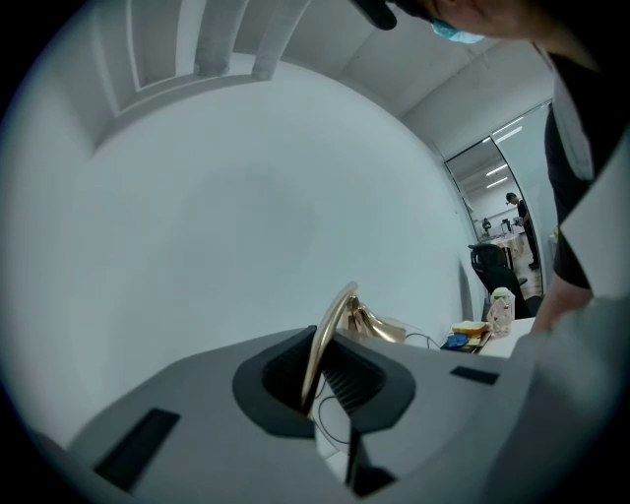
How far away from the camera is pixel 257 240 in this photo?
9.92 inches

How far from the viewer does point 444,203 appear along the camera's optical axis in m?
0.957

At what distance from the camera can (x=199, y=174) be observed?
8.86 inches

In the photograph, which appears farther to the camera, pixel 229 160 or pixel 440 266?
pixel 440 266

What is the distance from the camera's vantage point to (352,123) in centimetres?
56.3

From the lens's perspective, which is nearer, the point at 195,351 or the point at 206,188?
the point at 195,351

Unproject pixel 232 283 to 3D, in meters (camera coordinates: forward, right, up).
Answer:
(0.216, -0.132, -0.052)

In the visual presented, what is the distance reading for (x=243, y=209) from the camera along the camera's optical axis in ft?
0.831

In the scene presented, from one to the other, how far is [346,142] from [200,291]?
61.8cm

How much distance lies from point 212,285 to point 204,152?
0.913ft

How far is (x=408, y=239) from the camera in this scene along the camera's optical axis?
48.6cm

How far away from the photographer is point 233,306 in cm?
20.8

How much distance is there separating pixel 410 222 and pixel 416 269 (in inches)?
7.45

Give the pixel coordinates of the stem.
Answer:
[322,339]

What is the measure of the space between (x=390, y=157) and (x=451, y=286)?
744mm

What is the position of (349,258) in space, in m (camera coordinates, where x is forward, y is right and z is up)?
(0.338, 0.079, -0.017)

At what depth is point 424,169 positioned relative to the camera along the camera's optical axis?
36.63 inches

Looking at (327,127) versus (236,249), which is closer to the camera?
(236,249)
